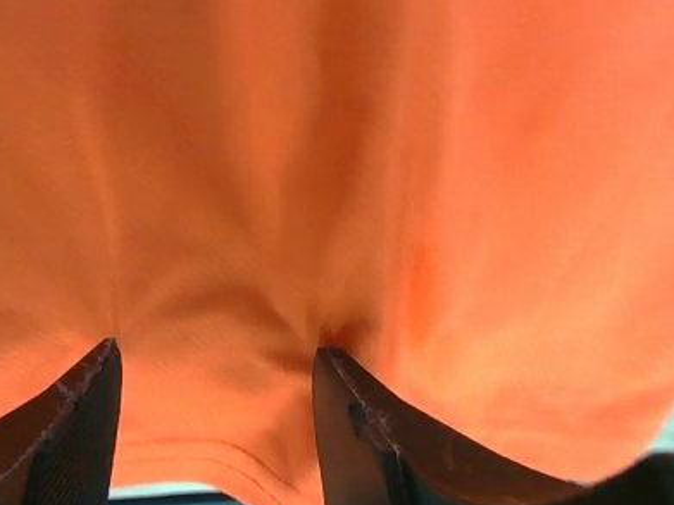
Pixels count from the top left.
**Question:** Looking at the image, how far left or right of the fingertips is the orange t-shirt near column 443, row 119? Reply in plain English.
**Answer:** The side offset from the fingertips to the orange t-shirt near column 443, row 119 works out to 0.04 metres to the right.

